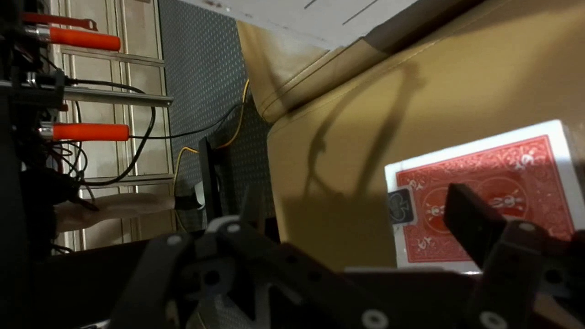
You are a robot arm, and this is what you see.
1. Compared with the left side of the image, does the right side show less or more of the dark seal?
more
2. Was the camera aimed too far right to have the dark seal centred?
no
